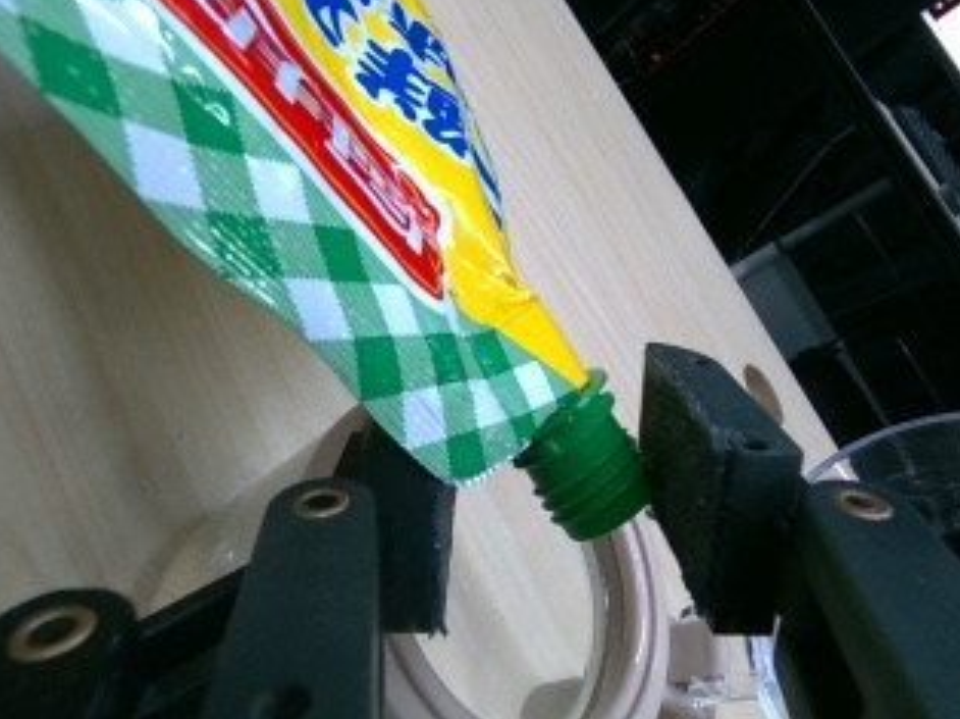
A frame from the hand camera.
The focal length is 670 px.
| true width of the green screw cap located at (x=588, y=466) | 1.7 cm |
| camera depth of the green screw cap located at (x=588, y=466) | 9.5 cm |
